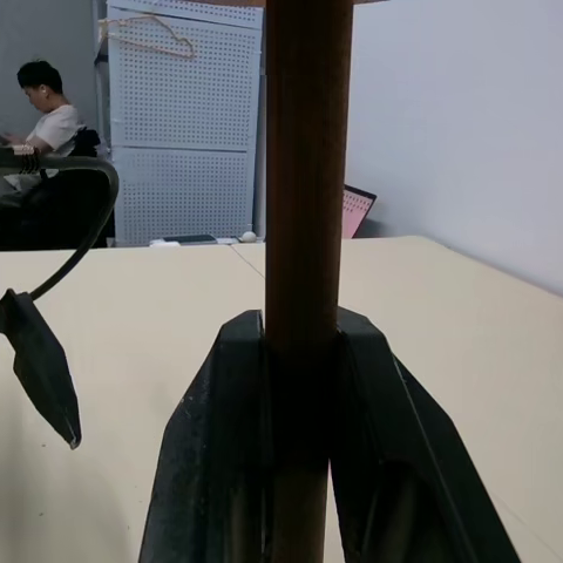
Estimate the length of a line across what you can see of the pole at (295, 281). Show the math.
True span ≈ 1.1 cm
Endpoints: (266, 281), (338, 281)
Apparent span = 338 - 266 = 72 px
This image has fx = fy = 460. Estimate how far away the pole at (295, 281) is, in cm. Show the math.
Depth = focal length × true span / apparent span = 460 × 1.1 / 72 = 7.0 cm
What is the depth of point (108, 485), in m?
0.267
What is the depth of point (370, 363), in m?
0.070
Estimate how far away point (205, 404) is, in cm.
6.5
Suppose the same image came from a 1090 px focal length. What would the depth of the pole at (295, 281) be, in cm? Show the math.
Depth = focal length × true span / apparent span = 1090 × 1.1 / 72 = 16.7 cm
